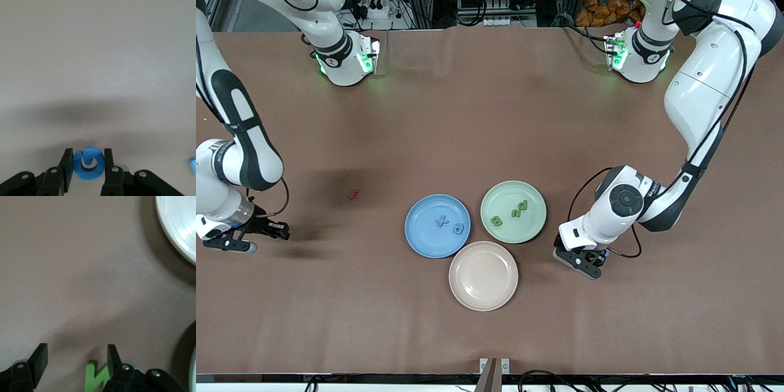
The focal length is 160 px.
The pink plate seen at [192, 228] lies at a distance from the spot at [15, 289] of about 234 mm.
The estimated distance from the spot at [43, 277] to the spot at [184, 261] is 177 mm.
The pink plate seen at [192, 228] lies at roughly 210 mm from the camera.
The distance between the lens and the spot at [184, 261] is 208 mm.
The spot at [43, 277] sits 188 mm from the camera.
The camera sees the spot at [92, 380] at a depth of 173 mm.
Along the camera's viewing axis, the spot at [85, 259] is 195 mm out.
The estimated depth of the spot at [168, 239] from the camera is 199 mm.
